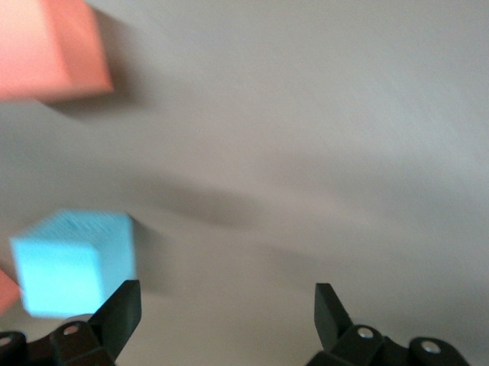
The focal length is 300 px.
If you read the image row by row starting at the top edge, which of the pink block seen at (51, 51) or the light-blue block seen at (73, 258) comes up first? The pink block
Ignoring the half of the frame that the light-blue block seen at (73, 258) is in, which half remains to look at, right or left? Right
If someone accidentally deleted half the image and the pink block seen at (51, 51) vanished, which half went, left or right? Left
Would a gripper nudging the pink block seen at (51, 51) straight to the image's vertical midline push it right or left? Right
